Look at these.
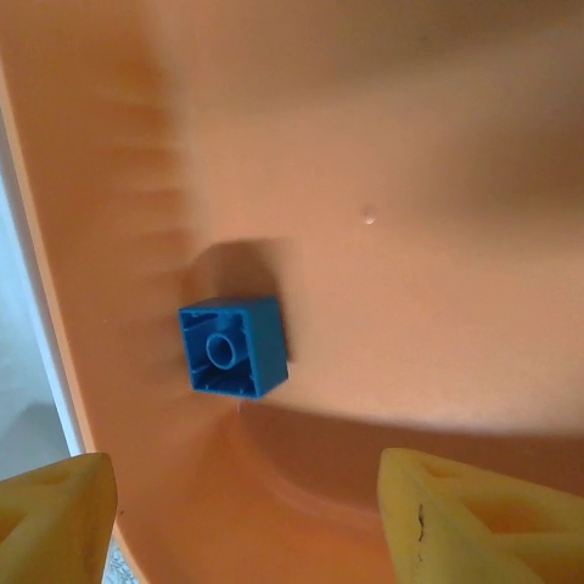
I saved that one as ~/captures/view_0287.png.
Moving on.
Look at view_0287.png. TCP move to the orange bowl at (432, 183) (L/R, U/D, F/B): right 0.05 m, up 0.04 m, forward 0.06 m
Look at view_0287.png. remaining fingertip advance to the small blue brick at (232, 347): 0.07 m
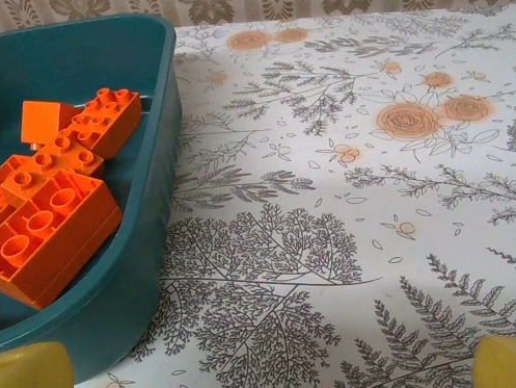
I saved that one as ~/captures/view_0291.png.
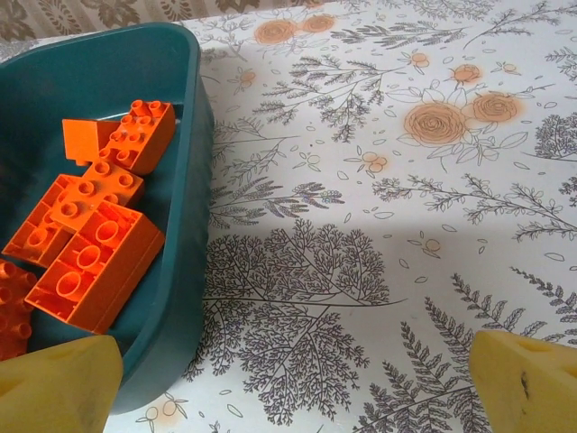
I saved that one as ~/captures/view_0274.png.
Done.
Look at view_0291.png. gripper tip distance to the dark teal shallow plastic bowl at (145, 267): 0.09 m
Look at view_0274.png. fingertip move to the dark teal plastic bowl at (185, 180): left 0.05 m, up 0.02 m, forward 0.08 m
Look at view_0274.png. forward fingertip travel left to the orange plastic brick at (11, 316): 0.08 m
